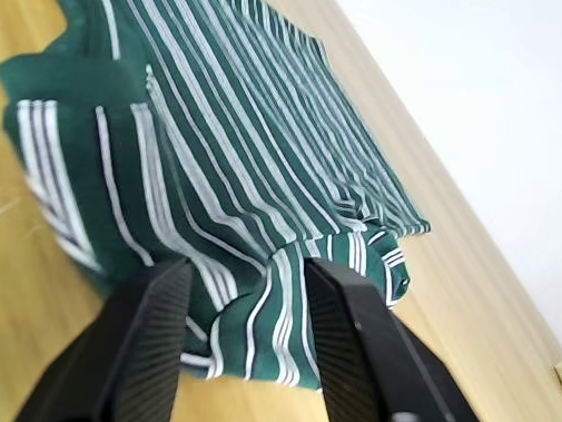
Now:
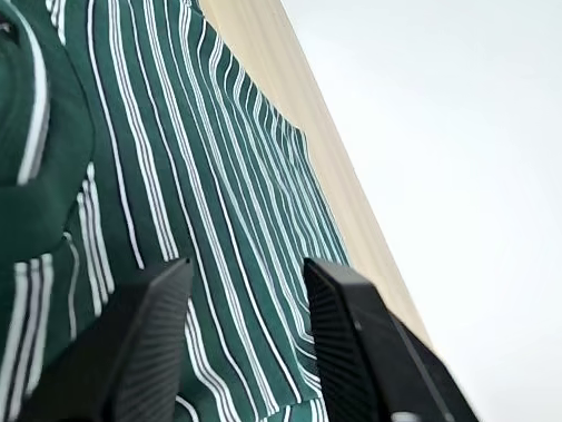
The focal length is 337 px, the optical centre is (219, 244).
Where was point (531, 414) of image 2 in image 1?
out of view
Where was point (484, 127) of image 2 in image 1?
out of view
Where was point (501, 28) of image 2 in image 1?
out of view
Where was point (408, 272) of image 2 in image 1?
[449, 155]
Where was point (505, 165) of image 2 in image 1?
[536, 19]
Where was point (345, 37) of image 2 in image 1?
out of view
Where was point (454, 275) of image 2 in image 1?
[497, 147]
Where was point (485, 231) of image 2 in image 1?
[525, 94]
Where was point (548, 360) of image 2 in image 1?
out of view
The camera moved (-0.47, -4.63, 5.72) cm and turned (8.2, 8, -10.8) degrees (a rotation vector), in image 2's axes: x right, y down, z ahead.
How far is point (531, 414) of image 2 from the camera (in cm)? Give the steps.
Match in image 1: out of view, so can't triangulate
Depth ≈ 52.1 cm
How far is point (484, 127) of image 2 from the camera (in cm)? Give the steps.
Match in image 1: out of view, so can't triangulate
Depth ≈ 54.1 cm
